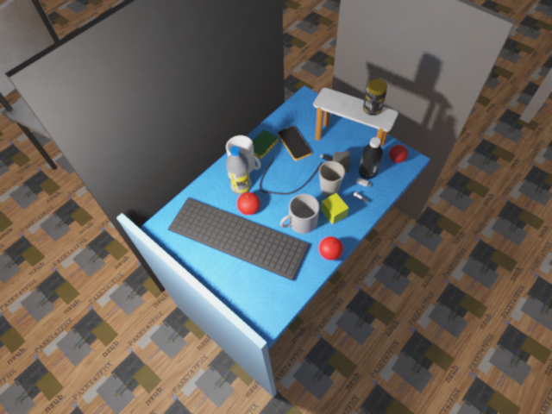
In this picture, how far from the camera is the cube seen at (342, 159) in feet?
4.8 ft
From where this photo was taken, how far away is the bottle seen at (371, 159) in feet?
4.6 ft
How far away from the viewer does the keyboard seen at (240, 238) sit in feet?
4.5 ft
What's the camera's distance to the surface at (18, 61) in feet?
6.6 ft
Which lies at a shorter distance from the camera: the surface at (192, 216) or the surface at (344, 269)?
the surface at (192, 216)
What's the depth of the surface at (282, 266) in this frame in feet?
4.4 ft
